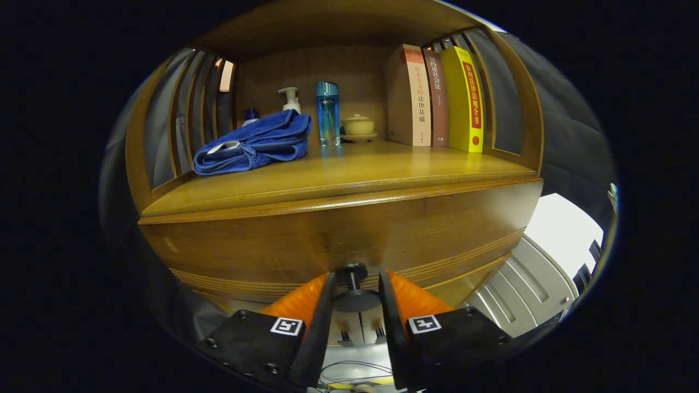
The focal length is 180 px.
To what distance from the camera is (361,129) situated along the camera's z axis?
0.367m

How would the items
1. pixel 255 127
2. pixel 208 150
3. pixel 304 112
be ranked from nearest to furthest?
pixel 208 150 < pixel 255 127 < pixel 304 112

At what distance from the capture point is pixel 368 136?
1.245 feet

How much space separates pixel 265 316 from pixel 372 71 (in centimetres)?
57.4

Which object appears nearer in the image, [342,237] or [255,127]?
[342,237]

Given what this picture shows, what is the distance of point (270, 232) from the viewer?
11.1 cm

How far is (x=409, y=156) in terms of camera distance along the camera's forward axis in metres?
0.214

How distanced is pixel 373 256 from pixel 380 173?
7.7 cm

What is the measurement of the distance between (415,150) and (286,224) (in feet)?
0.776

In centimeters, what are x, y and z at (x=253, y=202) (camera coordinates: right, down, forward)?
(-7.5, -0.1, 11.7)

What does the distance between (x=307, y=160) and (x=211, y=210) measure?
14.5cm

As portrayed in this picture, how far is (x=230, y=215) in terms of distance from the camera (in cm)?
10.5

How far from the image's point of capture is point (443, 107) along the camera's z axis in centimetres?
27.7

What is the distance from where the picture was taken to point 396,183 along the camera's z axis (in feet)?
0.424

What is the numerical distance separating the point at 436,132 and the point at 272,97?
41.8 cm

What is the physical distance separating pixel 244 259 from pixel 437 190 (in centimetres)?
16.2

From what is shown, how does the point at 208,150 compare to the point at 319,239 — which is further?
the point at 208,150

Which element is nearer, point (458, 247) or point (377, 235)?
point (377, 235)

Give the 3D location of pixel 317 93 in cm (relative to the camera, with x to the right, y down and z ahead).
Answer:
(-8.9, -29.6, 33.4)

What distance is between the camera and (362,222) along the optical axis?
11.9cm

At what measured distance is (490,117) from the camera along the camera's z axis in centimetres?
21.0

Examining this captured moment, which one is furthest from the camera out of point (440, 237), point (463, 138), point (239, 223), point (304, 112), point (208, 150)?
point (304, 112)

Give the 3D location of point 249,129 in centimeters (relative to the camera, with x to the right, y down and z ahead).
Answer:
(-16.4, -13.3, 21.9)
